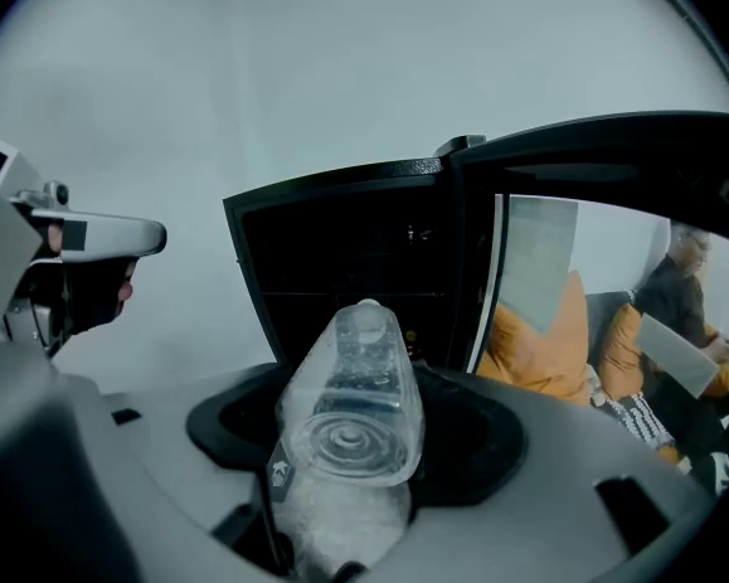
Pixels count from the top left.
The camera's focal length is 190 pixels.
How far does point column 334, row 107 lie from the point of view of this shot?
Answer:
40.2 cm
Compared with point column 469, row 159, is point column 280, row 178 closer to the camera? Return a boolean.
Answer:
false
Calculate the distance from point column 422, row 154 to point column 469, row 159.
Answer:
40.7 cm
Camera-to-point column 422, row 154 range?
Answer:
43.9 cm
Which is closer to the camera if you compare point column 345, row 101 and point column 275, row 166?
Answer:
point column 345, row 101
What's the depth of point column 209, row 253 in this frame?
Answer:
52.8 cm
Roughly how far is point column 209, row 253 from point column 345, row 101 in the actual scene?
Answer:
65.4 cm
